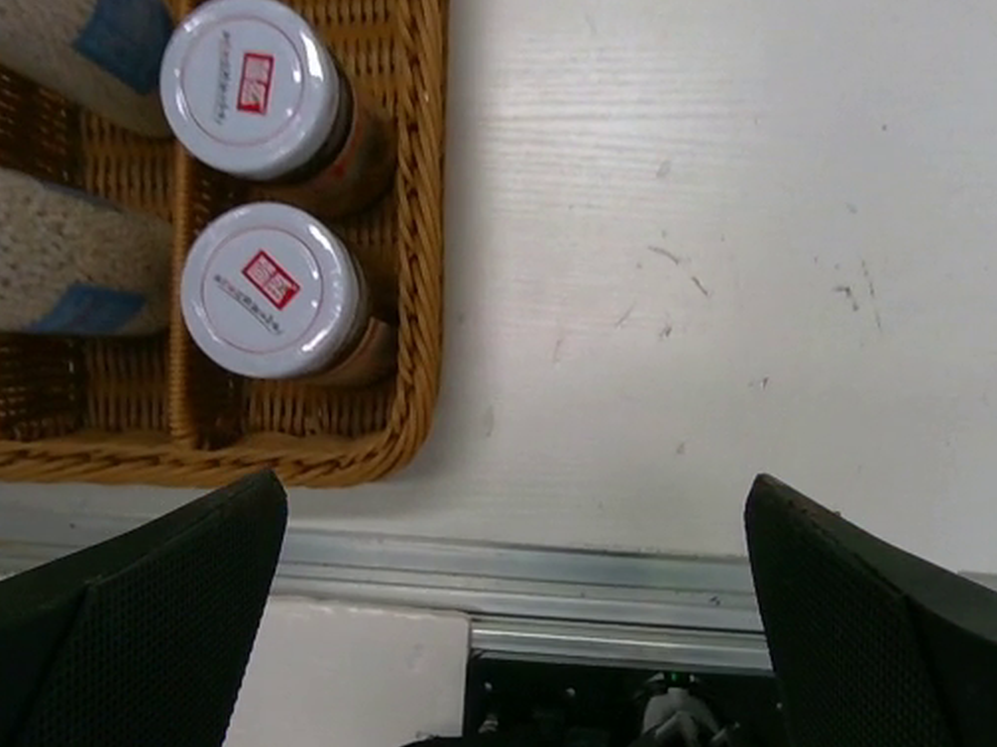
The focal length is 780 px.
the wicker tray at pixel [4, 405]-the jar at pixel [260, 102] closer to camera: the jar
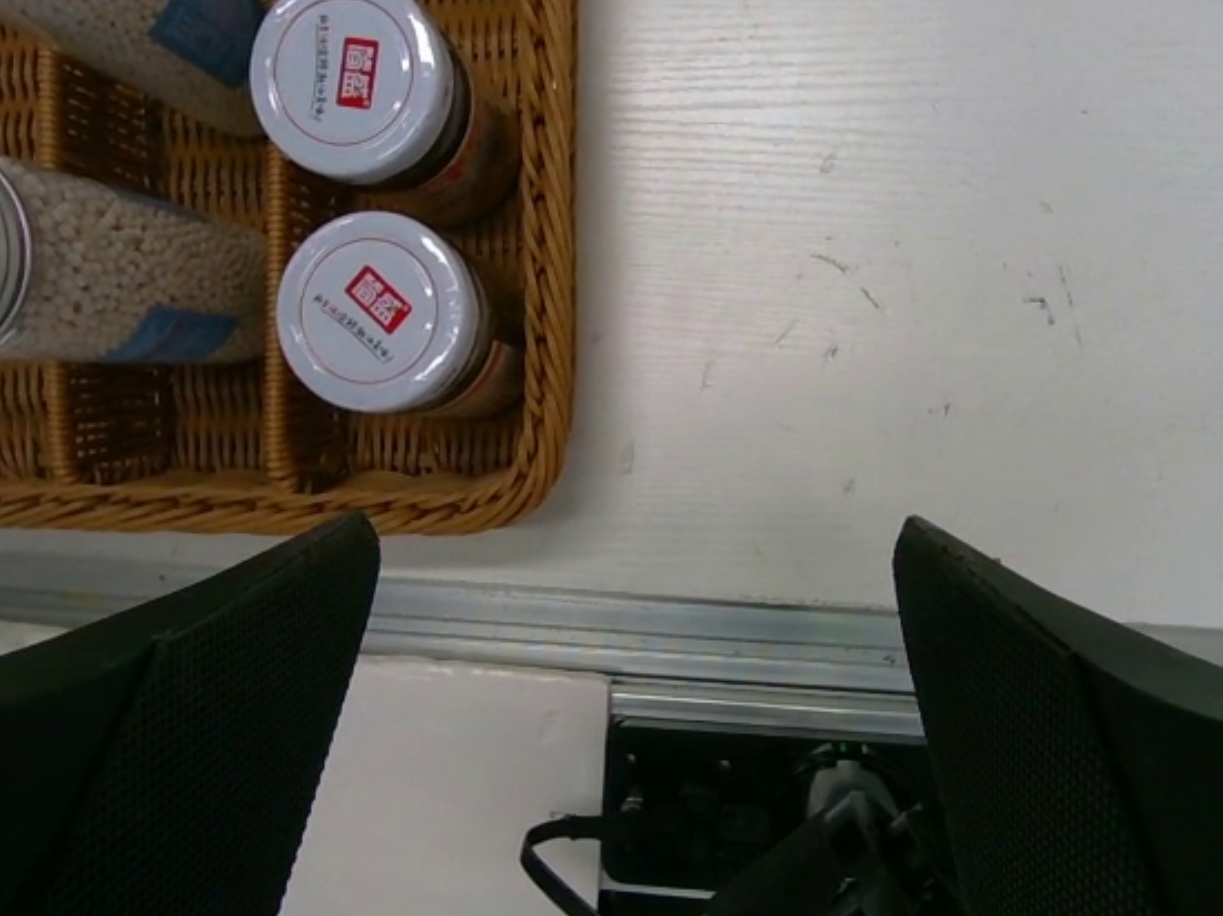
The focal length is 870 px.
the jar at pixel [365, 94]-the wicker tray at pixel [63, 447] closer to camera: the jar
